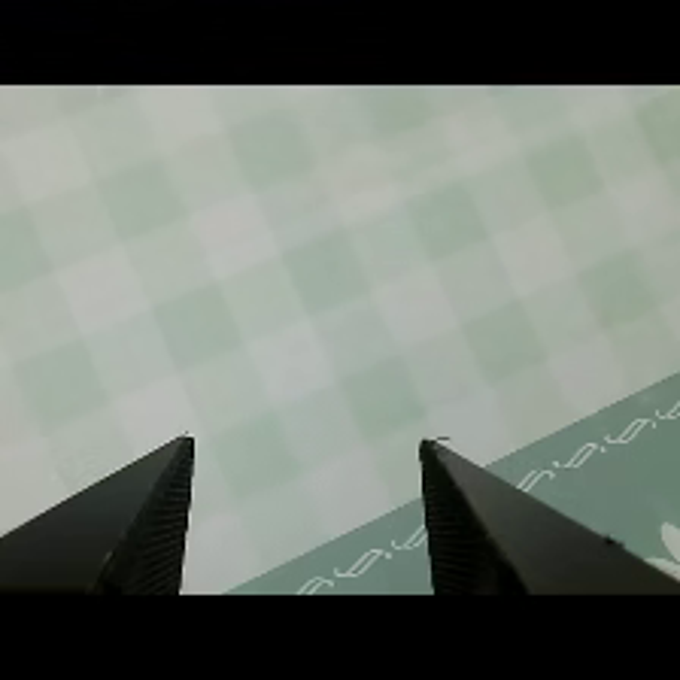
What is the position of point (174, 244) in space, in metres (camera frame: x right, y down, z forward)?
(-0.078, -0.059, 0.401)

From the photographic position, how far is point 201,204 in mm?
405

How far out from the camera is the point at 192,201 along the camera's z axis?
40.4 centimetres

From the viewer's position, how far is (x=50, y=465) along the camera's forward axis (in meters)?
0.380

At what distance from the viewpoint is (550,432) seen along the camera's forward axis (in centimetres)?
41.8

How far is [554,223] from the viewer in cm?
43.1

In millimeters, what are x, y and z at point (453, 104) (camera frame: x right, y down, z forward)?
(81, -146, 430)

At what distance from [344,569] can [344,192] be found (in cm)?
21.0

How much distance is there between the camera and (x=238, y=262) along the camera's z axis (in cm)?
40.4

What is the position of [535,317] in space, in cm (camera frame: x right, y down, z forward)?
(12.7, -2.0, 42.3)

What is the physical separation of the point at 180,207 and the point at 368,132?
0.117 m

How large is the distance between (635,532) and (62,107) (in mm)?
401

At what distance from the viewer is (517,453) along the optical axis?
414mm

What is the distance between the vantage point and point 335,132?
0.419 meters

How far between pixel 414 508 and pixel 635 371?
15.5cm

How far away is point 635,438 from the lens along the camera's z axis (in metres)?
0.424

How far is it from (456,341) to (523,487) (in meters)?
0.091

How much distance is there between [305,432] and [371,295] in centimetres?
8.6
